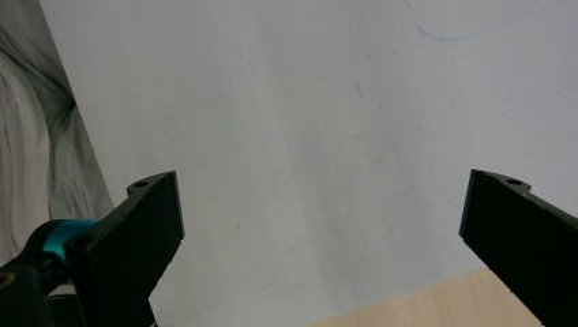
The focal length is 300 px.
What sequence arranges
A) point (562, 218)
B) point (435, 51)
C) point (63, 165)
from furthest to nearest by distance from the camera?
point (63, 165), point (435, 51), point (562, 218)

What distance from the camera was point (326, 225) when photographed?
26.1 centimetres

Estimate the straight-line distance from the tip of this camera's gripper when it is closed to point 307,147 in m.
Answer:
0.148

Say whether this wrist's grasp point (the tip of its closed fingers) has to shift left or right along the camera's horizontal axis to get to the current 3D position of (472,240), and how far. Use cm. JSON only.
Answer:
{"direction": "right", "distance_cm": 4.9}

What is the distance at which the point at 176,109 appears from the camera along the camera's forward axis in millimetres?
259

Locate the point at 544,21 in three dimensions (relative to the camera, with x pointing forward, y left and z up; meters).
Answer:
(0.251, -0.218, 0.121)

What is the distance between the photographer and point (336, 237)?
0.857 feet

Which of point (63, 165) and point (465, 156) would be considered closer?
point (465, 156)

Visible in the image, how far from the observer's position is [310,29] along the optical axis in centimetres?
25.5

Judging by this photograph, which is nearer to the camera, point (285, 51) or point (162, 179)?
point (162, 179)

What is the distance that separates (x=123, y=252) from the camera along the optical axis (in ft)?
0.222

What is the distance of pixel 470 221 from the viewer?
93 millimetres

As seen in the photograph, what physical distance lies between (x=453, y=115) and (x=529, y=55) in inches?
3.23

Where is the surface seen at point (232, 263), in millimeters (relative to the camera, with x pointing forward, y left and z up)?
(264, 50, -90)

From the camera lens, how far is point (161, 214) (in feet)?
0.285

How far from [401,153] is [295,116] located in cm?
9.8

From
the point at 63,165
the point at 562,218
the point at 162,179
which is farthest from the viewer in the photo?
the point at 63,165

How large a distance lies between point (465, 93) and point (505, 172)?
3.05 inches

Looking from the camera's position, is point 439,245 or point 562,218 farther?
point 439,245

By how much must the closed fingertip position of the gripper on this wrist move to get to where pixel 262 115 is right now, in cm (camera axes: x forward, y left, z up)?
(14.6, 3.2, 4.8)

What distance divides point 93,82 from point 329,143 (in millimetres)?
215

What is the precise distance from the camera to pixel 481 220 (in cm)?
8.8

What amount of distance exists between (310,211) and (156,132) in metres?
0.152

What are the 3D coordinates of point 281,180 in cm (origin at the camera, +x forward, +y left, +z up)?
(26.0, 0.6, -1.5)

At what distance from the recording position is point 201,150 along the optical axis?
260 mm

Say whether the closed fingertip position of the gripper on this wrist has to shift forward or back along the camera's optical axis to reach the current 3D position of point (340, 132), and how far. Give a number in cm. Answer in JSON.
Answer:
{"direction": "forward", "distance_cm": 14.5}

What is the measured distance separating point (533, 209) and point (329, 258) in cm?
20.6
